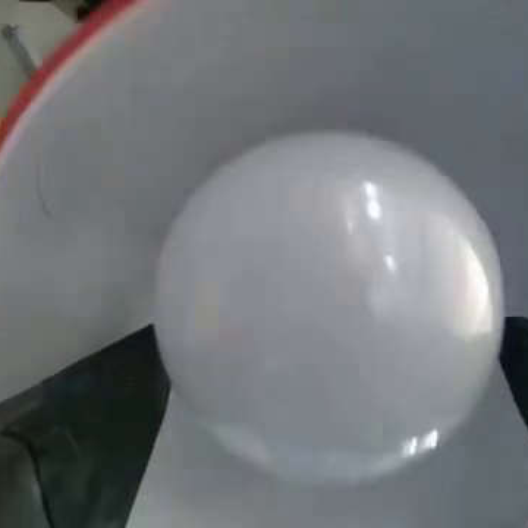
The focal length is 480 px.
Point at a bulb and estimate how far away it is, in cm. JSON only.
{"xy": [329, 310], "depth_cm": 7.5}
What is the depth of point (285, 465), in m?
0.079
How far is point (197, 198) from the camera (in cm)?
8.1
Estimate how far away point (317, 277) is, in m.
0.074
